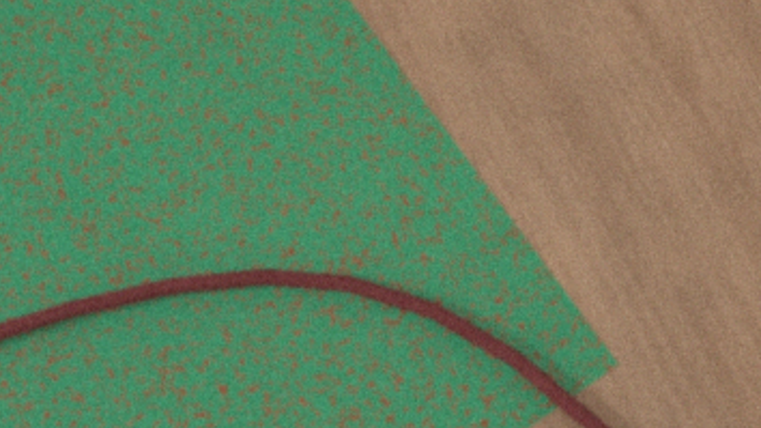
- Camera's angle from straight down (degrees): 18
